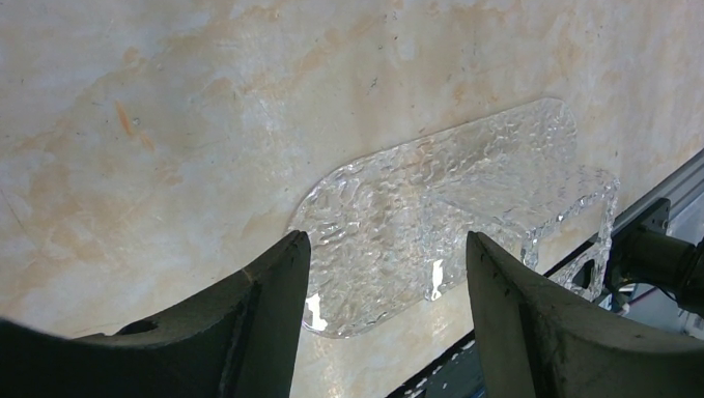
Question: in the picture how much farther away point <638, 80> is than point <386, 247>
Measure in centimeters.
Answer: 14.6

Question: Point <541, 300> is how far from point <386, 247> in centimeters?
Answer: 20.6

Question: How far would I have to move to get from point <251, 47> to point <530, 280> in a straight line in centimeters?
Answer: 16.3

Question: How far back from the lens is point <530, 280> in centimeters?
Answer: 9.8

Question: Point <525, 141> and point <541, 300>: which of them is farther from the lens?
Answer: point <525, 141>

